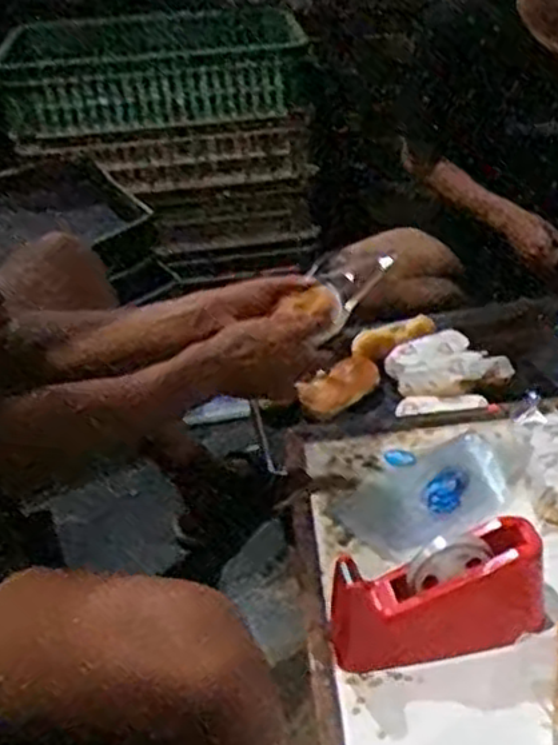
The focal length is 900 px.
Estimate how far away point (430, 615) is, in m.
0.806
